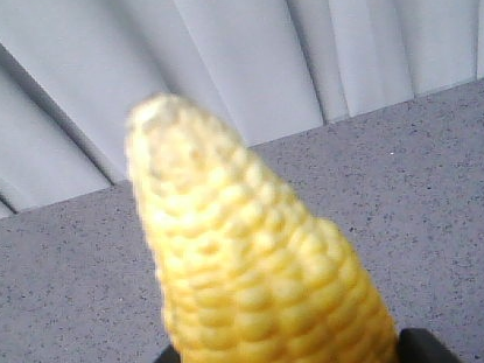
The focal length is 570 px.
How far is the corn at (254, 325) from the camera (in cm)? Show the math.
Real size ≈ 3.6 cm
Opposite edges: (181, 356), (370, 277)
Size in the image = √((370 - 181)² + (356 - 277)²) = 205 px
Depth = focal length × real size / size in the image = 570 × 3.6 / 205 = 10.0 cm
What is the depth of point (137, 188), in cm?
9.2
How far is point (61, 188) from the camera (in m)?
0.641
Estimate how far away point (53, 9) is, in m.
0.456
